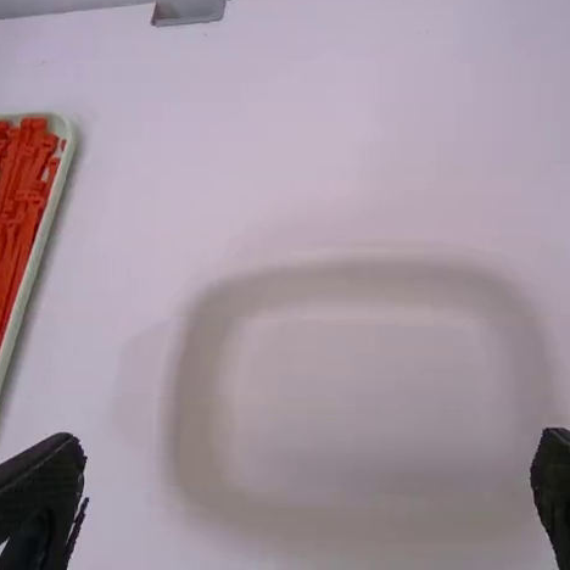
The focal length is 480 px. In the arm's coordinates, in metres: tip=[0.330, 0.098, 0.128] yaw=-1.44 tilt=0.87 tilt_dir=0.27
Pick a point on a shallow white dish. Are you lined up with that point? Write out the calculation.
Shallow white dish: pixel (362, 389)
Where the gripper would land if lowered vertically: (366, 477)
Offset right in the image ≈ 0.000 m
Offset up in the image ≈ 0.045 m
Image right, in the arm's axes = (cos(yaw), sin(yaw)) = (cos(-1.44), sin(-1.44)) = (0.130, -0.991)
Image up, in the arm's axes = (-sin(yaw), cos(yaw)) = (0.991, 0.130)
Move = offset right · image right + offset up · image up = 0.000 · (0.130, -0.991) + 0.045 · (0.991, 0.130) = (0.045, 0.006) m
New position = tip + move = (0.330, 0.098) + (0.045, 0.006) = (0.375, 0.104) m
Distance to move = √(0.045² + 0.006²) = 0.045 m
Lined up (within 0.02 m)? 0.045 ≥ 0.02, so no
